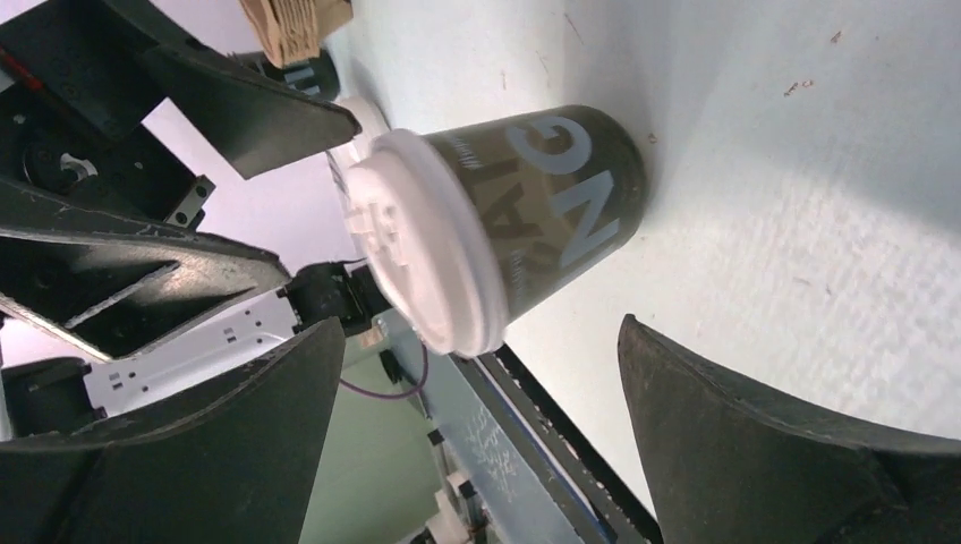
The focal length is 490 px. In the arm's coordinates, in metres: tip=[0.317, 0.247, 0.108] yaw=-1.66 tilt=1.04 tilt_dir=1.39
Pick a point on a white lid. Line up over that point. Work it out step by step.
White lid: at (411, 215)
Going straight down, the gripper lands at: (703, 220)
Offset right in the image ≈ -0.032 m
Offset up in the image ≈ 0.022 m
Image right, in the arm's axes = (cos(yaw), sin(yaw)) = (cos(-1.66), sin(-1.66)) = (-0.089, -0.996)
Image up, in the arm's axes = (-sin(yaw), cos(yaw)) = (0.996, -0.089)
Move = offset right × image right + offset up × image up = -0.032 × (-0.089, -0.996) + 0.022 × (0.996, -0.089) = (0.025, 0.030) m
Target = tip + move = (0.317, 0.247) + (0.025, 0.030) = (0.342, 0.277) m
Length of the move = √(0.025² + 0.030²) = 0.039 m
Lined up already (within 0.02 m)? 0.039 ≥ 0.02, so no
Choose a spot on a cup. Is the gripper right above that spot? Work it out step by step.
Cup: at (499, 203)
Going straight down, the gripper lands at: (703, 220)
Offset right in the image ≈ -0.025 m
Offset up in the image ≈ 0.021 m
Image right, in the arm's axes = (cos(yaw), sin(yaw)) = (cos(-1.66), sin(-1.66)) = (-0.089, -0.996)
Image up, in the arm's axes = (-sin(yaw), cos(yaw)) = (0.996, -0.089)
Move = offset right × image right + offset up × image up = -0.025 × (-0.089, -0.996) + 0.021 × (0.996, -0.089) = (0.023, 0.023) m
Target = tip + move = (0.317, 0.247) + (0.023, 0.023) = (0.340, 0.270) m
Length of the move = √(0.023² + 0.023²) = 0.033 m
Lined up (within 0.02 m)? 0.033 ≥ 0.02, so no
